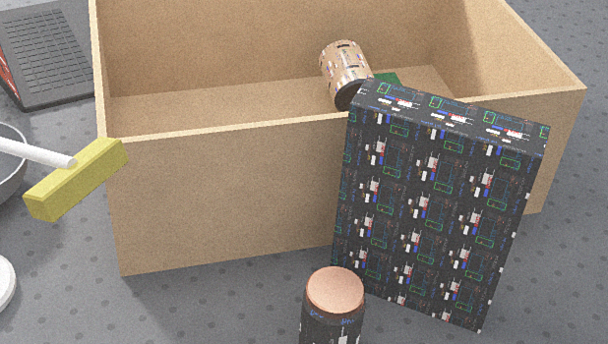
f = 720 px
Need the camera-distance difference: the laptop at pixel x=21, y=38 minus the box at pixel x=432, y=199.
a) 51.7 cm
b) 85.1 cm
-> a
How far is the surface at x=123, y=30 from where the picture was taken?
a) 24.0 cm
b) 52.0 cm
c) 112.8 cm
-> c
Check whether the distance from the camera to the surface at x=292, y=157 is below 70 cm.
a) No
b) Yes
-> a
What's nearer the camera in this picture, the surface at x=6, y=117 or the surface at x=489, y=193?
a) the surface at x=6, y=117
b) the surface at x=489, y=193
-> b
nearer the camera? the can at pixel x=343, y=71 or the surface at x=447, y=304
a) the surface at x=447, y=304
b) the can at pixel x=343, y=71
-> a
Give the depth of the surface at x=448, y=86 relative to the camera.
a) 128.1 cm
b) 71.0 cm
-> a
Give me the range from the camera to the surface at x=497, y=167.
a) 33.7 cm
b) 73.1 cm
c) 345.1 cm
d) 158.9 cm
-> b
